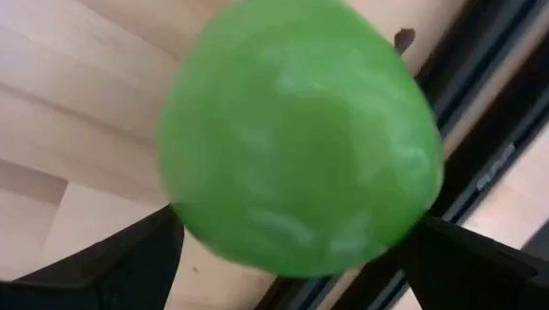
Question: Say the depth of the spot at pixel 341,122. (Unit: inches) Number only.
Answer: 2.8

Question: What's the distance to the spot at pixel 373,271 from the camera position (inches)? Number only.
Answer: 7.0

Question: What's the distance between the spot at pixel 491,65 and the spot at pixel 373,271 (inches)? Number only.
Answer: 4.6

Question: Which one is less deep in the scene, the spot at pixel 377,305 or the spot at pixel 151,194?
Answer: spot at pixel 151,194

